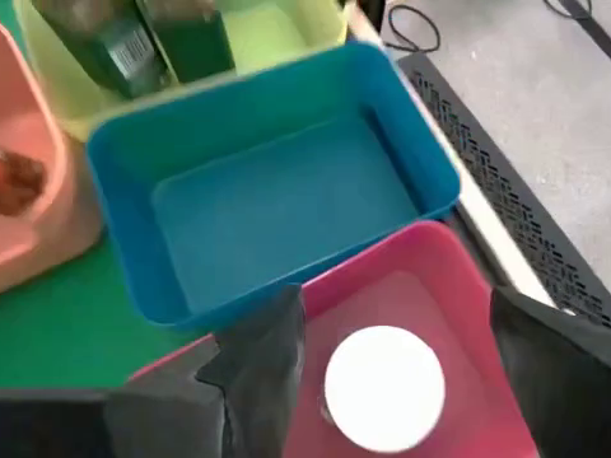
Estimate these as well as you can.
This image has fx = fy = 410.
<question>If depth keying removed only the more distant of the greenish jar @ (129, 47) and the white-capped jar @ (383, 384), would the white-capped jar @ (383, 384) disappear from the picture?</question>
<answer>No.</answer>
<question>With a depth crop keeping only points closer than some threshold, which of the white-capped jar @ (383, 384) or the greenish jar @ (129, 47) could be kept while the other is removed?</question>
<answer>The white-capped jar.</answer>
<question>An arrow in the image starts at the white-capped jar @ (383, 384) and ends at the greenish jar @ (129, 47). Ignoring vertical movement, which way does it point, right or left?</question>
<answer>Left.</answer>
<question>If this photo were mirrored horizontally, would the greenish jar @ (129, 47) appear to the right or left of the white-capped jar @ (383, 384)?</question>
<answer>Right.</answer>
